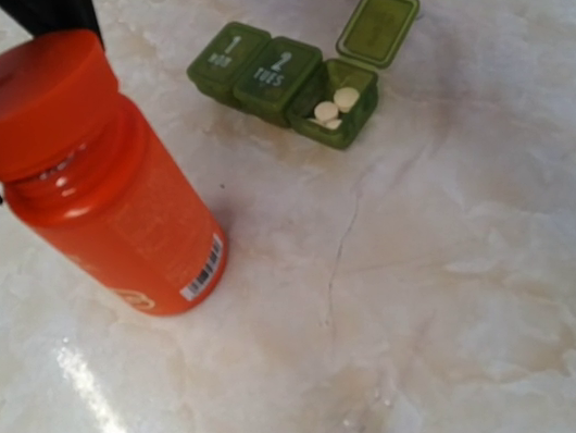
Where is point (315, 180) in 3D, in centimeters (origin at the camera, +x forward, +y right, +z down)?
(24.6, 1.2, -1.6)

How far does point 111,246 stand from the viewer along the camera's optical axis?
0.564ft

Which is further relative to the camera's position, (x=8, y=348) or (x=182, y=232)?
(x=8, y=348)

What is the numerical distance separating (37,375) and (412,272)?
0.549ft

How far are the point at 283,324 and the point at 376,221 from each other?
5.8cm

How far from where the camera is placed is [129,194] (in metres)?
0.16

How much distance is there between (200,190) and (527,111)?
0.511 ft

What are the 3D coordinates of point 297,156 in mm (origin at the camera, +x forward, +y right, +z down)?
(254, 4, -28)

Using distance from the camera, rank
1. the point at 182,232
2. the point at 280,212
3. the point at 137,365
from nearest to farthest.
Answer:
1. the point at 182,232
2. the point at 137,365
3. the point at 280,212

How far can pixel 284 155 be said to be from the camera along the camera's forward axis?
0.26 metres

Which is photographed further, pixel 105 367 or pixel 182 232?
pixel 105 367

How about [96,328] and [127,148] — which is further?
[96,328]

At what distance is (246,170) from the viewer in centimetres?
25.6

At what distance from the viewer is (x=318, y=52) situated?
0.822 ft

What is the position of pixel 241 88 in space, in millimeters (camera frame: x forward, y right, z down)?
(249, -21, -58)

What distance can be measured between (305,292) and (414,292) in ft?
0.14

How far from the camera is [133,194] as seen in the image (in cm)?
16.6

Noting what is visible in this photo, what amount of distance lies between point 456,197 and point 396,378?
0.08 meters

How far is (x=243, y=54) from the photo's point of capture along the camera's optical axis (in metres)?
0.26

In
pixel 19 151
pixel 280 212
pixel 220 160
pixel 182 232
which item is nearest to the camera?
pixel 19 151

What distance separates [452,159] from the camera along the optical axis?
23.7 centimetres

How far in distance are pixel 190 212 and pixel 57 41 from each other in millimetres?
76

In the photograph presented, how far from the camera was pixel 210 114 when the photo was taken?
27.8 centimetres
